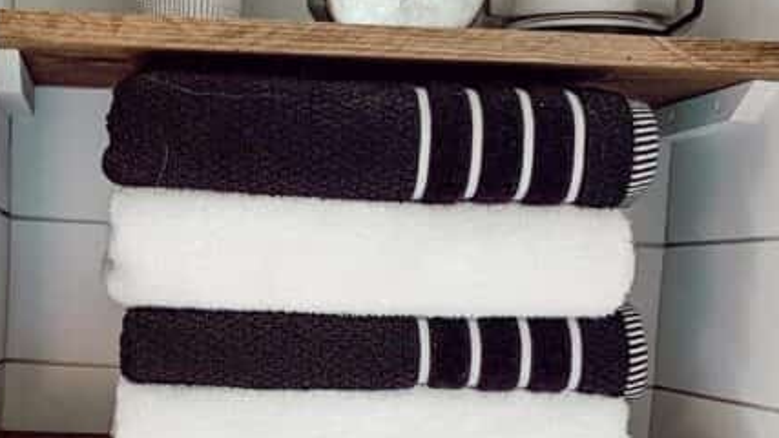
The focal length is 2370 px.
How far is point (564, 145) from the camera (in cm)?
152.8
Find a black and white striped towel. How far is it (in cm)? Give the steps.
Position in the image: (376, 139)
Edges: (108, 128), (655, 150)
Apparent size = √((655 - 108)² + (150 - 128)²) = 547 px
True size ≈ 35.2 cm
Depth = focal length × true size / apparent size = 2370 × 35.2 / 547 = 152.5 cm
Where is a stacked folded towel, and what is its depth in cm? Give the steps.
Position in the image: (373, 276)
Edges: (110, 260), (624, 298)
Apparent size = √((624 - 110)² + (298 - 260)²) = 515 px
True size ≈ 33.4 cm
Depth = focal length × true size / apparent size = 2370 × 33.4 / 515 = 153.7 cm
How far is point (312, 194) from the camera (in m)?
1.524
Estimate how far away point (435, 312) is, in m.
1.539
